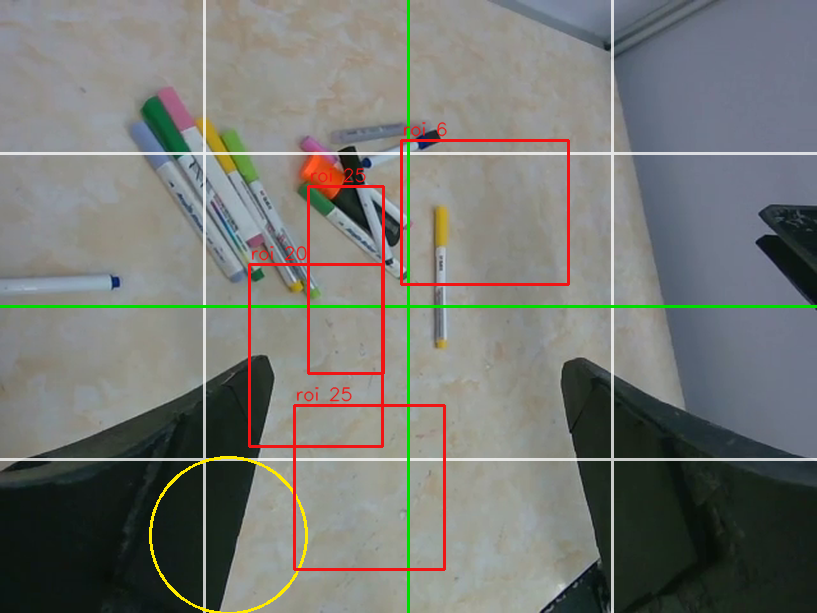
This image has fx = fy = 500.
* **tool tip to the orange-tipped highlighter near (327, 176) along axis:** 26.4 cm
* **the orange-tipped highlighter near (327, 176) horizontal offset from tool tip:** 7.6 cm to the left
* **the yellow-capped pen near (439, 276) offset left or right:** 2.0 cm to the right
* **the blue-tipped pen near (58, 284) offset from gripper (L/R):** 21.3 cm to the left
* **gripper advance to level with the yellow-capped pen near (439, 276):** 25.5 cm
